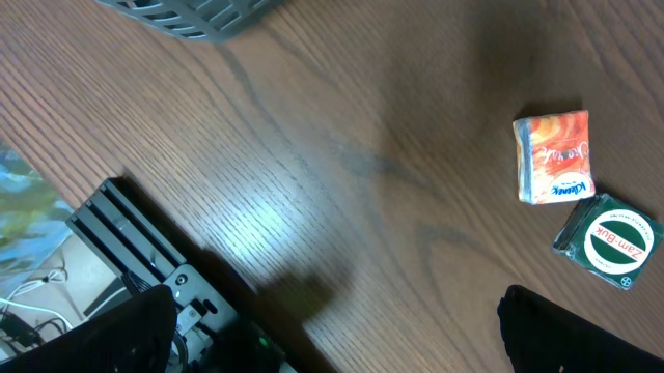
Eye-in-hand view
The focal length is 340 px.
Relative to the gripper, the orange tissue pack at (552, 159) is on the right.
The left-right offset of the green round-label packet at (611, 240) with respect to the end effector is 9 inches to the right.
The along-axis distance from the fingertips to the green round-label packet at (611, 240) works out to 6 inches.
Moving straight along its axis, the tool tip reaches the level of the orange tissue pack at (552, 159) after 7 inches.
